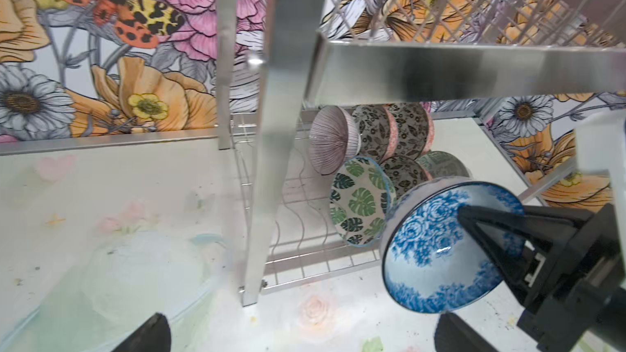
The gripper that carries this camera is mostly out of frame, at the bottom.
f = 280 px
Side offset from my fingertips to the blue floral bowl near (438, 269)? right: 4.9 inches
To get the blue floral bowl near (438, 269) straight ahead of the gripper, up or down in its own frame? down
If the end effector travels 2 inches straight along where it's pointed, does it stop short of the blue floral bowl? yes
